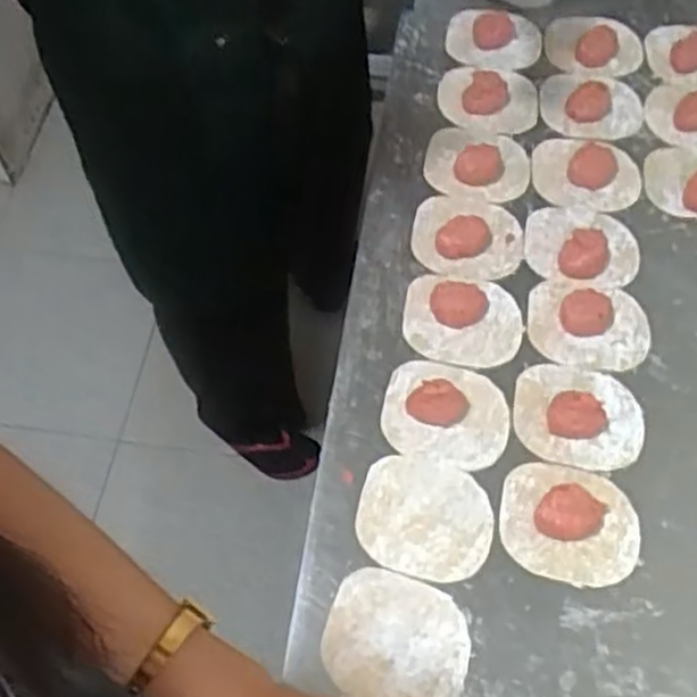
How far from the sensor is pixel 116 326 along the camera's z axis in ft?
5.143

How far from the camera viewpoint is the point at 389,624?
1.652ft

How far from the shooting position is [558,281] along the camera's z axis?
0.647 m

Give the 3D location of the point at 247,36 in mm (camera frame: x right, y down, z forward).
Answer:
(-86, -262, 723)

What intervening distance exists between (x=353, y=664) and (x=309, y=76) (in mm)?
518

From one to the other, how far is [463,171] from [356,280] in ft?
0.432

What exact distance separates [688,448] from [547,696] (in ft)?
0.660

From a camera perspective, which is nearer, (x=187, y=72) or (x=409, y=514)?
(x=409, y=514)

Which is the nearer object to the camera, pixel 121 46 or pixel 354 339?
pixel 354 339

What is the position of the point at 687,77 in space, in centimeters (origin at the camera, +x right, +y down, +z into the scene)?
(30.1, -24.0, 77.1)

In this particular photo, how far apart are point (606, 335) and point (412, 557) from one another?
8.82 inches

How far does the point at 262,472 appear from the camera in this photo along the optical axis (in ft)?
4.689

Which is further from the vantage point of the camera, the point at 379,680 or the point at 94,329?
the point at 94,329

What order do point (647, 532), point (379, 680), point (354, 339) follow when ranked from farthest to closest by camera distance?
1. point (354, 339)
2. point (647, 532)
3. point (379, 680)

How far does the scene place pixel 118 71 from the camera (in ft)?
2.525

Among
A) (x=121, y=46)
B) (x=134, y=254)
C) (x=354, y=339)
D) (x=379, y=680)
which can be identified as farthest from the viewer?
(x=134, y=254)

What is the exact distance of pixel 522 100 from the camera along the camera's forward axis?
0.746 meters

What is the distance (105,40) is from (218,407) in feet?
2.521

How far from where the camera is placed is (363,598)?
0.514 m

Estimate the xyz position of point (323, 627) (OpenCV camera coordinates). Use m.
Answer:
(-0.015, 0.170, 0.500)

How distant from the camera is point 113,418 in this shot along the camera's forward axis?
4.845 ft

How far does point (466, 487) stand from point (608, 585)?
10.6 centimetres

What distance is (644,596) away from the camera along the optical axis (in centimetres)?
51.4
